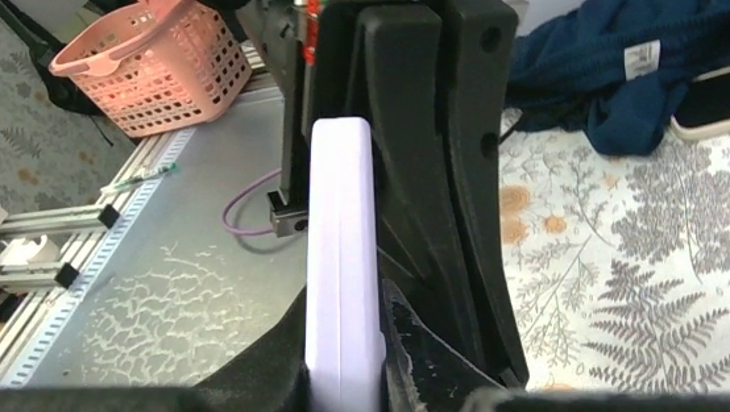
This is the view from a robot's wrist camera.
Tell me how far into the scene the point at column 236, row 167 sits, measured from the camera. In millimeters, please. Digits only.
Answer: 791
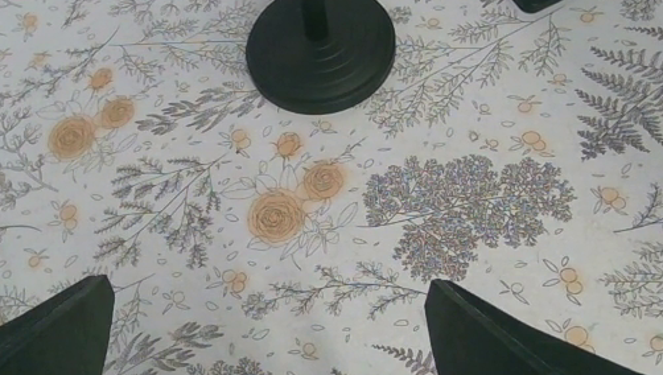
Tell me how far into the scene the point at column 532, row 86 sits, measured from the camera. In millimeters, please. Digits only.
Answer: 411
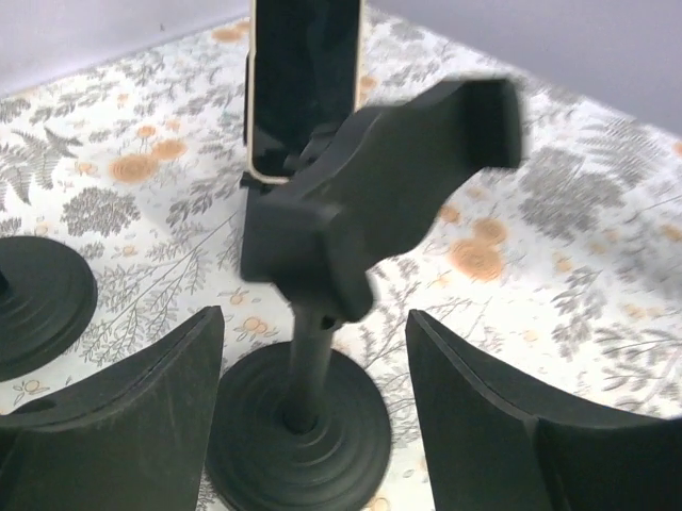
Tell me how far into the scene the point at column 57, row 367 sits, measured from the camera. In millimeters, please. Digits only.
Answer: 278
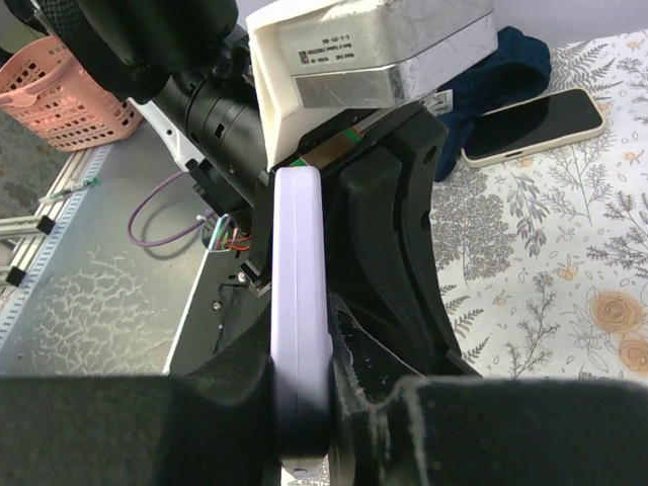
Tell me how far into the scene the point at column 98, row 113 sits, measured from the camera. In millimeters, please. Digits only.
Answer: 797
